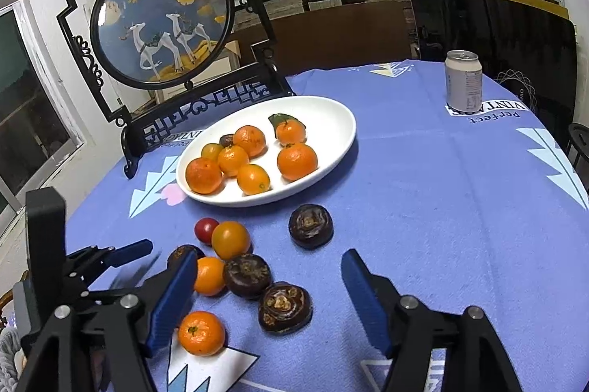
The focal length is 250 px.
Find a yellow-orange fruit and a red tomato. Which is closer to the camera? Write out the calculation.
Yellow-orange fruit: at (230, 240), depth ≈ 21.8 cm
Red tomato: at (206, 228), depth ≈ 24.8 cm
Comparison: 21.8 < 24.8
Answer: yellow-orange fruit
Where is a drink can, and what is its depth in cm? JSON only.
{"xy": [464, 80], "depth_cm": 25.3}
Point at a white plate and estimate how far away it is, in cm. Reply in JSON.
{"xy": [346, 124], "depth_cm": 31.0}
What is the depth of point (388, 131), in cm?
31.4
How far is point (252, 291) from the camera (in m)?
0.183
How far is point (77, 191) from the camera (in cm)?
108.1
